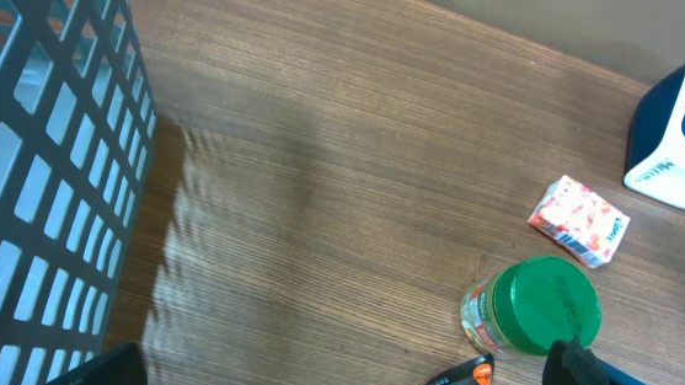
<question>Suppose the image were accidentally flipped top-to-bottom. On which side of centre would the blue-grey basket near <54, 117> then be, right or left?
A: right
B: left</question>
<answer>B</answer>
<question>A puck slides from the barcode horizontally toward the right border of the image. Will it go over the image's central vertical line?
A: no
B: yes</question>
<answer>A</answer>
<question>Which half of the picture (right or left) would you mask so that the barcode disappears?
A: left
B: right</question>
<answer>B</answer>
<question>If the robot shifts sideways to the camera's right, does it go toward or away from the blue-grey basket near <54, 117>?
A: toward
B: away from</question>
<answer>B</answer>
